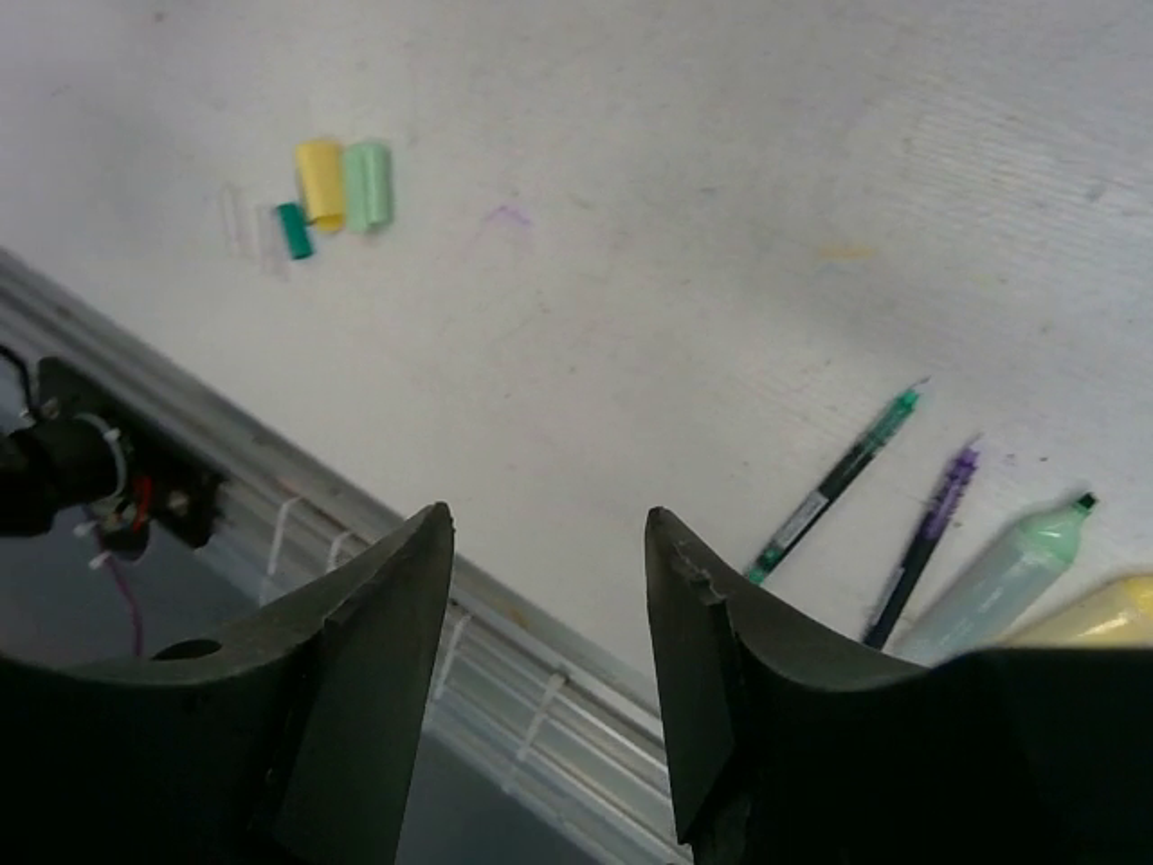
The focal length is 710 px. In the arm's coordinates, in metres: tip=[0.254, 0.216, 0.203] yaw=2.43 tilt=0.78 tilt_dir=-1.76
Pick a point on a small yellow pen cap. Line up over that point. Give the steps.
Small yellow pen cap: pixel (317, 157)
Where the gripper would land: (753, 395)
Gap right in the picture ≈ -0.230 m
Gap up in the picture ≈ 0.112 m
Picture right, in the arm's axes = (cos(yaw), sin(yaw)) = (cos(2.43), sin(2.43)) = (-0.757, 0.653)
Picture up, in the arm's axes = (-sin(yaw), cos(yaw)) = (-0.653, -0.757)
Move = gap right × picture right + gap up × picture up = -0.230 × (-0.757, 0.653) + 0.112 × (-0.653, -0.757) = (0.101, -0.235) m
New position = tip + move = (0.254, 0.216) + (0.101, -0.235) = (0.355, -0.019) m
Length of the move = √(0.101² + (-0.235)²) = 0.256 m
Already lined up (within 0.02 m)? 0.256 ≥ 0.02, so no
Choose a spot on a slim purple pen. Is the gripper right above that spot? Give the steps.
Slim purple pen: pixel (930, 530)
Where the gripper would land: (753, 395)
Gap right in the picture ≈ 0.078 m
Gap up in the picture ≈ -0.050 m
Picture right, in the arm's axes = (cos(yaw), sin(yaw)) = (cos(2.43), sin(2.43)) = (-0.757, 0.653)
Picture up, in the arm's axes = (-sin(yaw), cos(yaw)) = (-0.653, -0.757)
Move = gap right × picture right + gap up × picture up = 0.078 × (-0.757, 0.653) + (-0.050) × (-0.653, -0.757) = (-0.026, 0.089) m
New position = tip + move = (0.254, 0.216) + (-0.026, 0.089) = (0.228, 0.305) m
Length of the move = √((-0.026)² + 0.089²) = 0.093 m
Lined up (within 0.02 m)? 0.093 ≥ 0.02, so no
